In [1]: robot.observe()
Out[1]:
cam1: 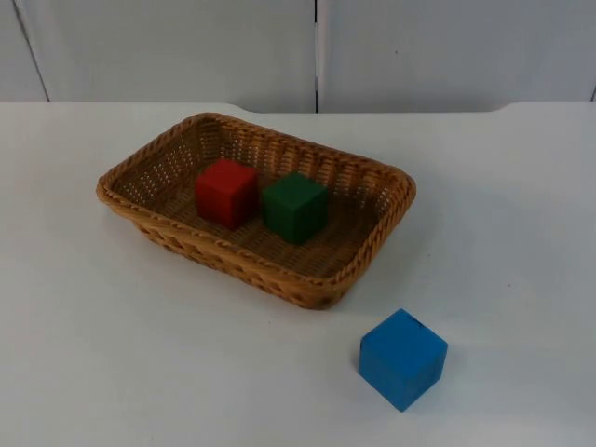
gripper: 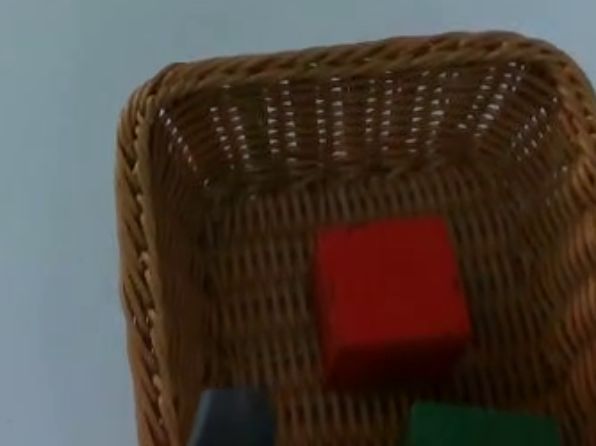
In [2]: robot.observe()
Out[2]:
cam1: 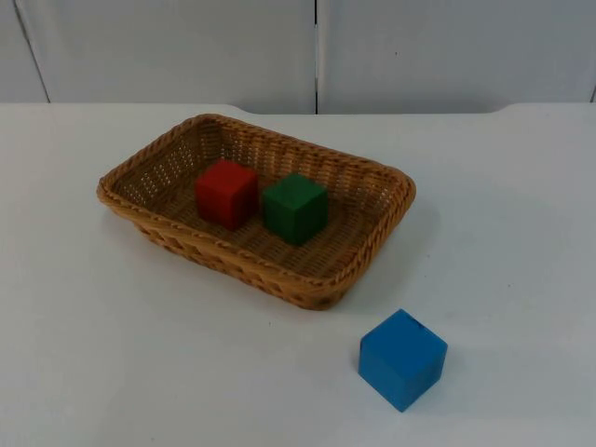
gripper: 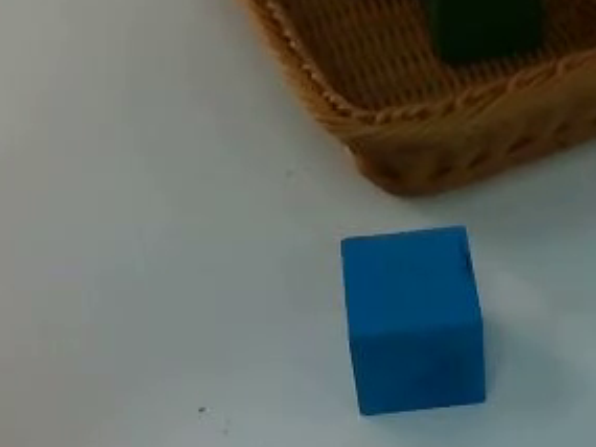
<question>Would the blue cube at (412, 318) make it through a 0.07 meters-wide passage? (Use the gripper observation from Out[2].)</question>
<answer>Yes.</answer>
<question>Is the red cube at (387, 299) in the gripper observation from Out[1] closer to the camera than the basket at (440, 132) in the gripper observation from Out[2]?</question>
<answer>Yes.</answer>
